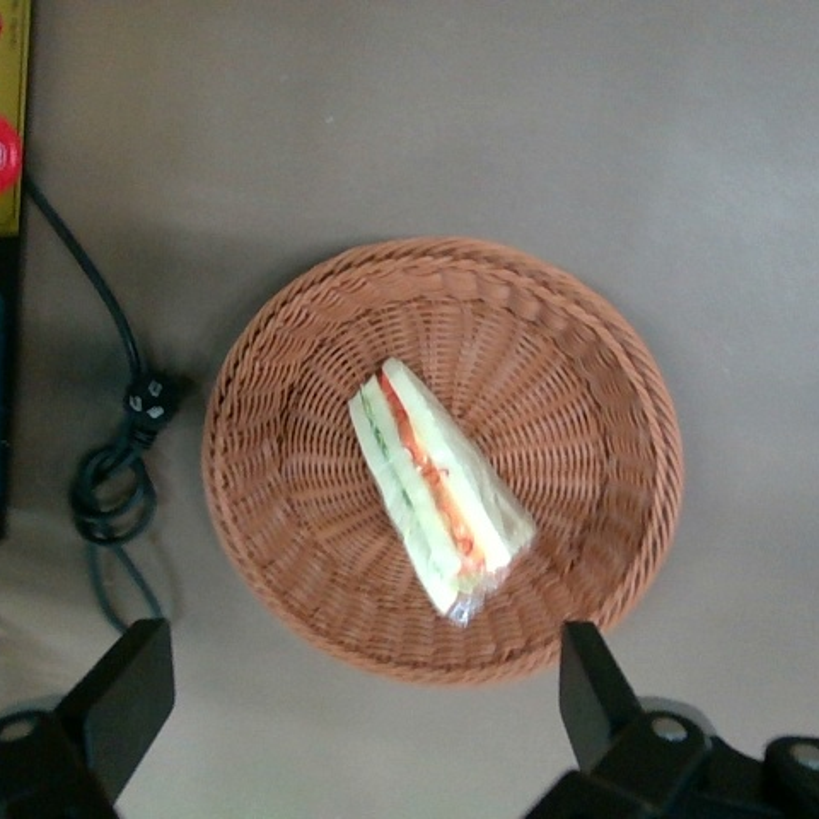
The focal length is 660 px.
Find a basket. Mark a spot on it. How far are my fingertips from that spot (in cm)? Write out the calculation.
Where the fingertips would meet: at (371, 630), depth ~ 16.3 cm
Basket: at (540, 367), depth ~ 42.2 cm
Forward = object depth - fingertip depth = 42.2 - 16.3 = 25.9 cm
Right of the fingertips ~ 8.8 cm
Down from the fingertips ~ -8.5 cm
Straight-line distance = sqrt(forward**2 + right**2 + down**2) = sqrt(25.9**2 + 8.8**2 + (-8.5)**2) = 28.6 cm
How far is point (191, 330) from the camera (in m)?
0.449
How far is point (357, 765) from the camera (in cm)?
55.0
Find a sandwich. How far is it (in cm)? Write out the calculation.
Location: (463, 528)
Edge pixels: (389, 518), (479, 450)
Size in pixels = sqrt((479 - 389)**2 + (518 - 450)**2) = 113 px
Actual size ~ 6.6 cm
Depth = focal length * actual size / size in pixels = 660 * 6.6 / 113 = 38.5 cm
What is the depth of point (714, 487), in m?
0.446
